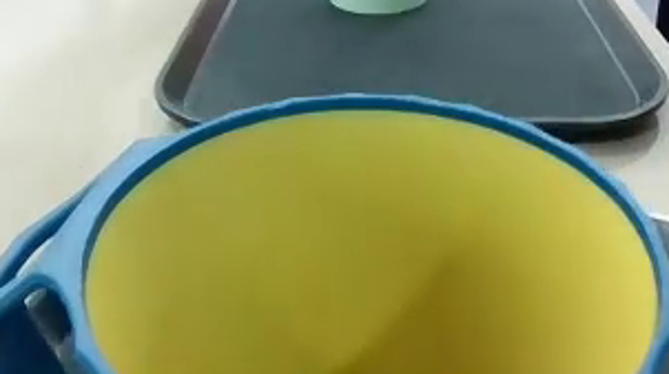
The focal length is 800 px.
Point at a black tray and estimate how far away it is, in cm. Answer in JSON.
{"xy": [521, 36], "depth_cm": 46.4}
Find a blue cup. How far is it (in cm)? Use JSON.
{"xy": [362, 330], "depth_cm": 14.9}
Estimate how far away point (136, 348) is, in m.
0.113
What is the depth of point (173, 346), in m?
0.125
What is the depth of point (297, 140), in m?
0.129
